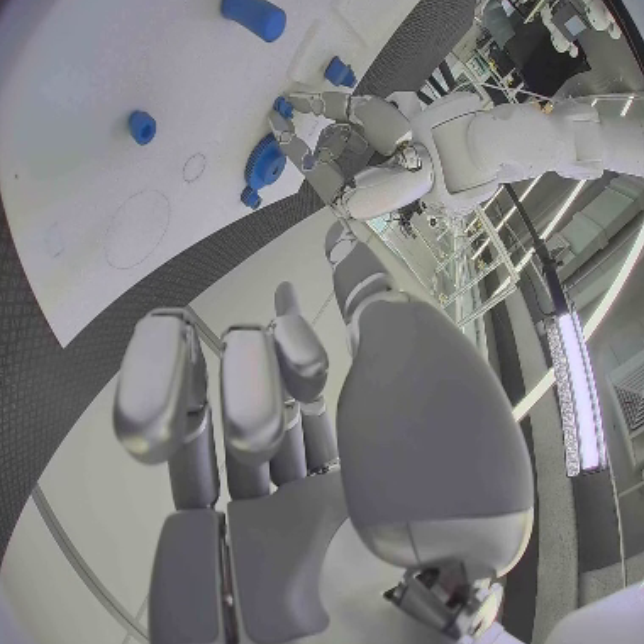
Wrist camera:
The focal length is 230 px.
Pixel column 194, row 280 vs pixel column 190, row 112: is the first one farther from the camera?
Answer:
Yes.
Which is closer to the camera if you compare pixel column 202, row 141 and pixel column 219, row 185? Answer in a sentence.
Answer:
Between pixel column 202, row 141 and pixel column 219, row 185, the one more in the foreground is pixel column 202, row 141.
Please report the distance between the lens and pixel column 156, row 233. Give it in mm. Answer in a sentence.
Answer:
From where the picture was taken, pixel column 156, row 233 is about 180 mm away.
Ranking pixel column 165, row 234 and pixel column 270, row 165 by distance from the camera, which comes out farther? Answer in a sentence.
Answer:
In terms of distance to the camera, between pixel column 165, row 234 and pixel column 270, row 165 the larger belongs to pixel column 270, row 165.
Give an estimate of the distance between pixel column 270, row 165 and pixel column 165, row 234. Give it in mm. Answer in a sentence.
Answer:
Measured in 3D, the distance from pixel column 270, row 165 to pixel column 165, row 234 is 130 mm.
